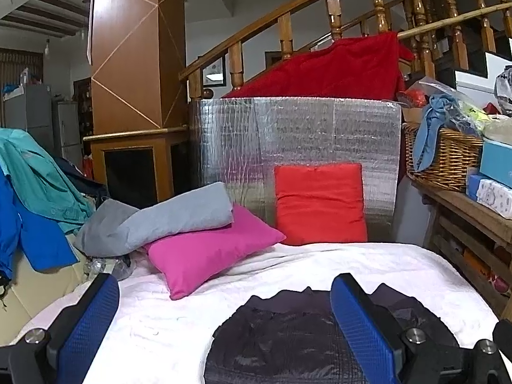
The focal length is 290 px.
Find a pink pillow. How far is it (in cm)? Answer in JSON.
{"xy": [189, 259], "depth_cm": 80.6}
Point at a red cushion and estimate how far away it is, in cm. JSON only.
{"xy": [320, 199], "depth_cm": 120.1}
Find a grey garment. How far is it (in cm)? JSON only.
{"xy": [116, 230], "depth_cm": 94.9}
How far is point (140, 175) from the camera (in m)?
1.288
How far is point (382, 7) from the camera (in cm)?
107.8
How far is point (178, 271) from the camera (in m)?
0.794
